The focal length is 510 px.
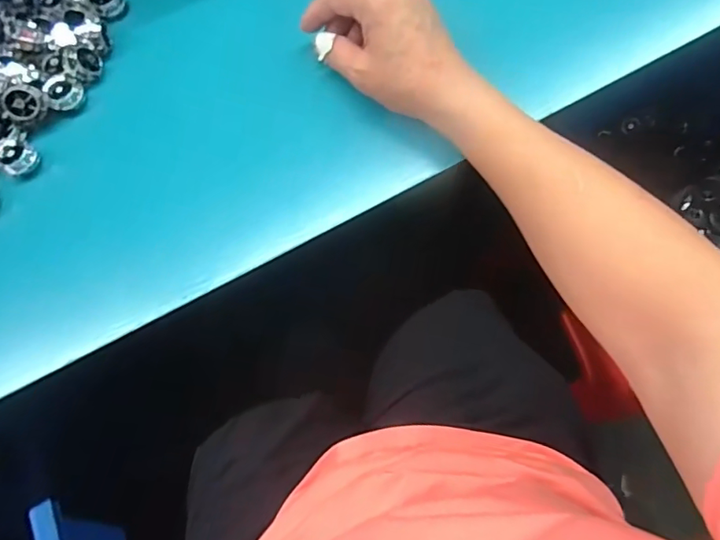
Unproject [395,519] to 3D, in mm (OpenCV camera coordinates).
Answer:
(24, 148, 316)

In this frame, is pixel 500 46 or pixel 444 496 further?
pixel 500 46

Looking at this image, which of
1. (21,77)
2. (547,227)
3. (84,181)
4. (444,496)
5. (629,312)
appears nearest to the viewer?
(629,312)

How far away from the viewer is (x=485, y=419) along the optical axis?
442 millimetres

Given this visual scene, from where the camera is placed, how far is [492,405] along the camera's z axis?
1.455 ft

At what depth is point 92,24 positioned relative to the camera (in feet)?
1.297

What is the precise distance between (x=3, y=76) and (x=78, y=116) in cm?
4.8

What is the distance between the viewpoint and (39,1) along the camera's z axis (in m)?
0.411

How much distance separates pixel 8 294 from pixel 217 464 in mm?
226

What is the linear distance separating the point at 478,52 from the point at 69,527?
538 millimetres

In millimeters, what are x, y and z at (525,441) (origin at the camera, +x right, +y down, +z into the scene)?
(143, 144, 432)

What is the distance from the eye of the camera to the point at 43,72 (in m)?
0.397

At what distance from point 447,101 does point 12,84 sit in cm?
30.7

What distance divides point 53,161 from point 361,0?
25.7 cm

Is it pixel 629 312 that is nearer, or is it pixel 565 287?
pixel 629 312

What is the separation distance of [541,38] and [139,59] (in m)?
0.345

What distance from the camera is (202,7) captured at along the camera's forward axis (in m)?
0.432

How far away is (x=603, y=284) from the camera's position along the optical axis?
0.903 feet

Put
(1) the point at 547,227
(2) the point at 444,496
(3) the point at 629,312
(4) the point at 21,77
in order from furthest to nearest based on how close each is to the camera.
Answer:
(4) the point at 21,77 → (2) the point at 444,496 → (1) the point at 547,227 → (3) the point at 629,312

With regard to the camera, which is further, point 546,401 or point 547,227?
point 546,401

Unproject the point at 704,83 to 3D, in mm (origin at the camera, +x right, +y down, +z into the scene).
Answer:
(420, -227, 564)

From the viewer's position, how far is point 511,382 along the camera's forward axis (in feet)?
1.460

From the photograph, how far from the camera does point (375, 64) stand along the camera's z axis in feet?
1.087
